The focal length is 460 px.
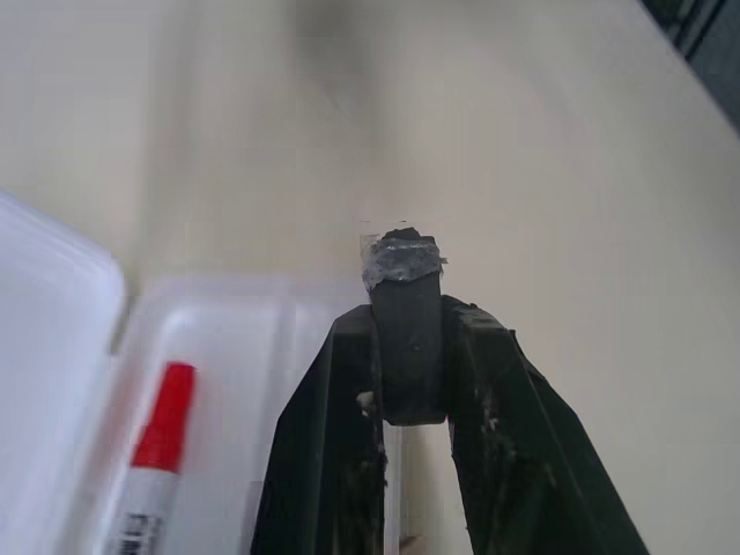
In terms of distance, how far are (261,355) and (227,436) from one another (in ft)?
0.094

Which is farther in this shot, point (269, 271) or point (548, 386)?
point (269, 271)

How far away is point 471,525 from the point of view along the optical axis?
2.94 inches

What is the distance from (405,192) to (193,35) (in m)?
0.173

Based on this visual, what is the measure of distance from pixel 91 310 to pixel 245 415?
62mm

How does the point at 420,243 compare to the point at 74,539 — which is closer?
the point at 420,243

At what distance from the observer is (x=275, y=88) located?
0.233 metres

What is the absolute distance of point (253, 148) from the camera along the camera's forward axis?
213 mm

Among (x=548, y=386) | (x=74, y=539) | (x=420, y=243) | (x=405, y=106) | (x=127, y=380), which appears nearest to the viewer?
(x=548, y=386)

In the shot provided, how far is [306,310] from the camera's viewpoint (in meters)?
0.168

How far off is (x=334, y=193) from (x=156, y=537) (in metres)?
0.138

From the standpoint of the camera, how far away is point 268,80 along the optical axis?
0.237 m

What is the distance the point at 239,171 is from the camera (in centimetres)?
20.6

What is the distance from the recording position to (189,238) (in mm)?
189

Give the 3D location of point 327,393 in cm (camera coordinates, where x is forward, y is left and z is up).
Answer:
(6.8, 0.6, -1.7)

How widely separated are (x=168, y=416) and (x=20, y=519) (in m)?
0.048

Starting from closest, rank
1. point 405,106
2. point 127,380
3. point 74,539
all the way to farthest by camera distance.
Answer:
point 74,539
point 127,380
point 405,106

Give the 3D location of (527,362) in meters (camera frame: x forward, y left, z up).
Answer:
(0.073, -0.025, -0.013)

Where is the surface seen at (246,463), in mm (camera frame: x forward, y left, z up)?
(144, 39, -58)

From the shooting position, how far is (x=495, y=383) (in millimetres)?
68

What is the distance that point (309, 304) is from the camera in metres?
0.170

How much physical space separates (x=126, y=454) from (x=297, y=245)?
9.4 cm

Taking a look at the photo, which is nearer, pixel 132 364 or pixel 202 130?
pixel 132 364
